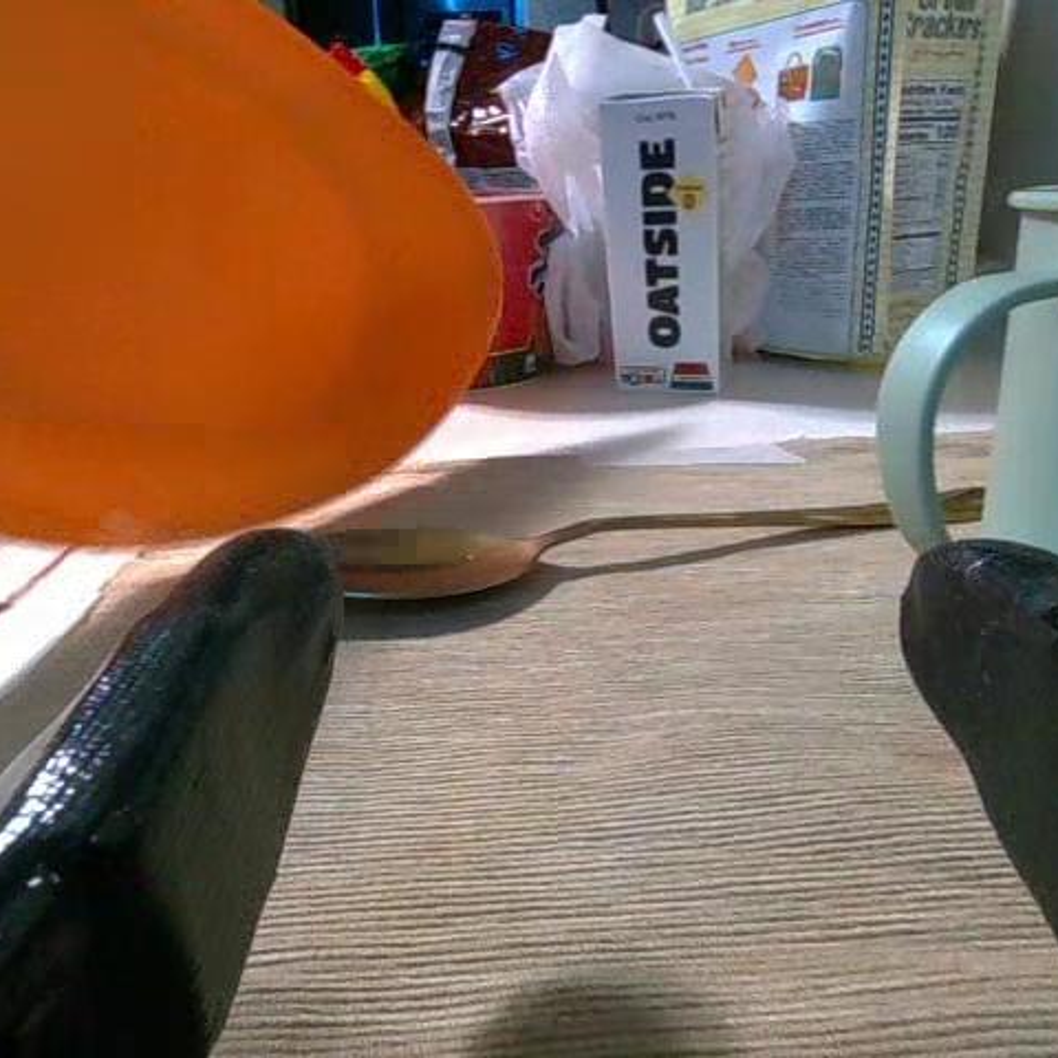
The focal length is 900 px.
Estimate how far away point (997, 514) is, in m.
0.17
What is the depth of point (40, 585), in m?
0.21
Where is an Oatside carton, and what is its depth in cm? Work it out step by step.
Pixel: (657, 137)
Opposite edges: (660, 93), (660, 389)
Size in the image = 389 − 93 = 296 px
Real size ≈ 11.3 cm
Depth = focal length × real size / size in the image = 900 × 11.3 / 296 = 34.4 cm
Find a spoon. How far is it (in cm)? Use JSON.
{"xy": [373, 552], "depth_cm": 21.4}
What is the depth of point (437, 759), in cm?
13.9
